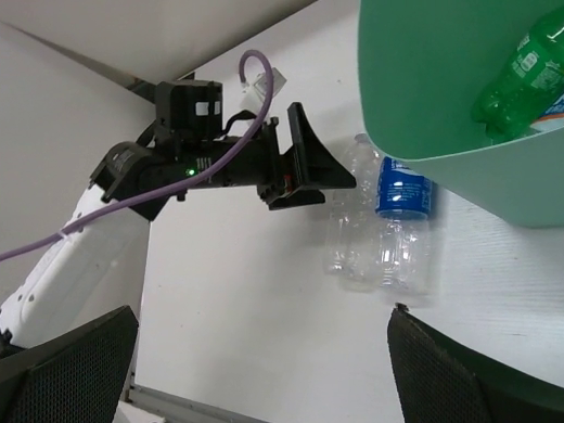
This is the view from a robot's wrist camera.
Question: Distance, please: fingertips to the green bottle. (Unit: centimetres)
Answer: 39.1

Question: Distance, please: fingertips to the white-blue label at (402, 190). (Unit: centimetres)
Answer: 38.9

